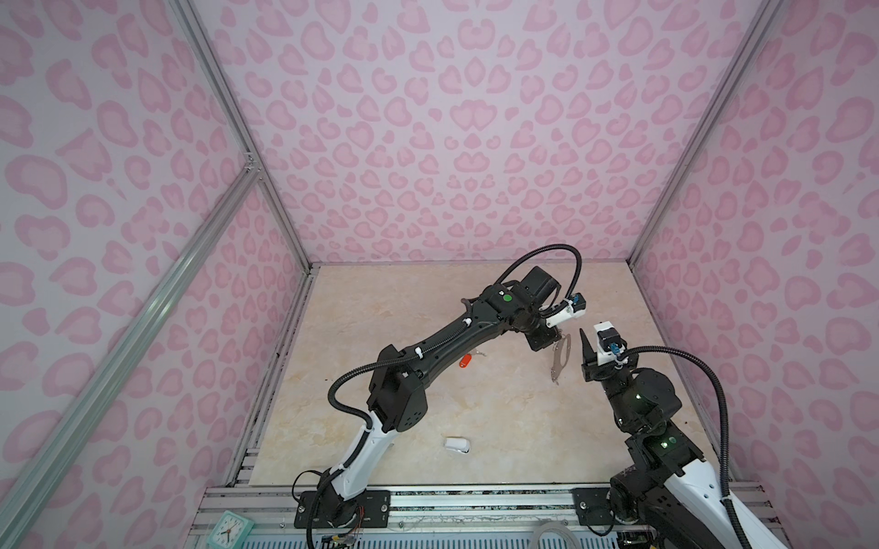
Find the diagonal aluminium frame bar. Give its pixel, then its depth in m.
(239, 189), 0.855 m
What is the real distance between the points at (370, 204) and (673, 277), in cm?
97.4
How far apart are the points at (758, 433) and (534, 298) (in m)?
0.644
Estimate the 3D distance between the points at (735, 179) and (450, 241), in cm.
78.5
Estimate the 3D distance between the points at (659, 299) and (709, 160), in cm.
43.9
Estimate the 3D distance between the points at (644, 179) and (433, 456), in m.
0.972
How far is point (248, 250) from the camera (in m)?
0.949
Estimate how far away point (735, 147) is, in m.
0.820
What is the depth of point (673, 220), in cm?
105.4
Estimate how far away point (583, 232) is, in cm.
116.6
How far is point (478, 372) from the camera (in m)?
0.964
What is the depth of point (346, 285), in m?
1.186
